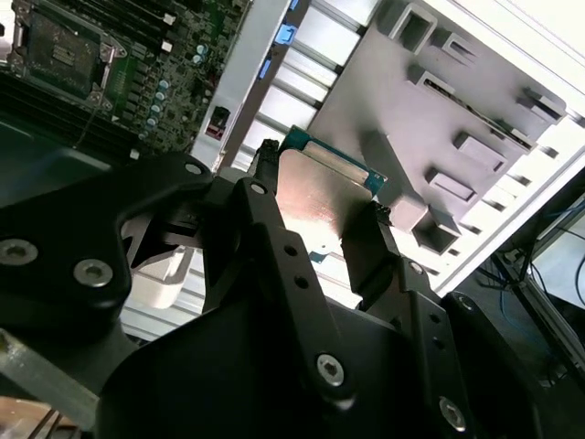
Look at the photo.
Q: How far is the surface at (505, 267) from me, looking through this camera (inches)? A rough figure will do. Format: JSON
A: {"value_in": 48}
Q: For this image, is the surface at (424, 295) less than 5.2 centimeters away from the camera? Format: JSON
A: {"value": false}
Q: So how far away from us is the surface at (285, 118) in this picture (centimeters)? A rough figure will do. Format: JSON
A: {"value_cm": 38}
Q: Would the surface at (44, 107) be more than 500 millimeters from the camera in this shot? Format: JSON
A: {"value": false}
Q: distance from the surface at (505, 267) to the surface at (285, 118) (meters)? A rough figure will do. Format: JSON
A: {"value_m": 1.14}
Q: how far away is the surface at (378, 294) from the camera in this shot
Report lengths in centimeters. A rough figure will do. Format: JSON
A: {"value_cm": 12}
